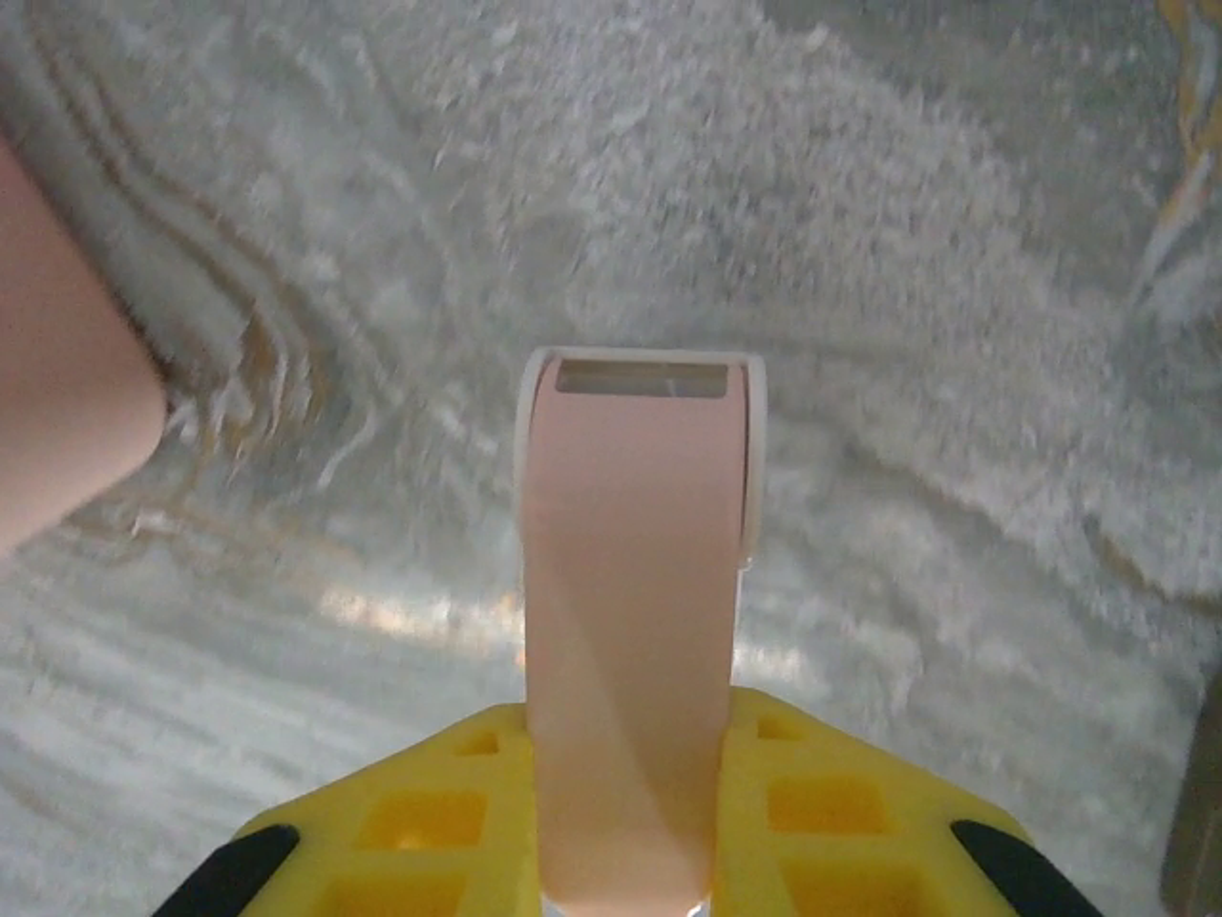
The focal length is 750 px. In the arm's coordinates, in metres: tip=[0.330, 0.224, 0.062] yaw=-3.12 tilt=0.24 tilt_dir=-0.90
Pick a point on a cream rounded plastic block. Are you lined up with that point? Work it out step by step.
Cream rounded plastic block: pixel (83, 400)
Where the gripper would land: (622, 741)
Offset right in the picture ≈ -0.094 m
Offset up in the picture ≈ 0.038 m
Picture right, in the arm's axes = (cos(yaw), sin(yaw)) = (cos(-3.12), sin(-3.12)) = (-1.000, -0.022)
Picture up, in the arm's axes = (-sin(yaw), cos(yaw)) = (0.022, -1.000)
Move = offset right × picture right + offset up × picture up = -0.094 × (-1.000, -0.022) + 0.038 × (0.022, -1.000) = (0.095, -0.036) m
New position = tip + move = (0.330, 0.224) + (0.095, -0.036) = (0.425, 0.188) m
Length of the move = √(0.095² + (-0.036)²) = 0.102 m
Lined up (within 0.02 m)? 0.102 ≥ 0.02, so no
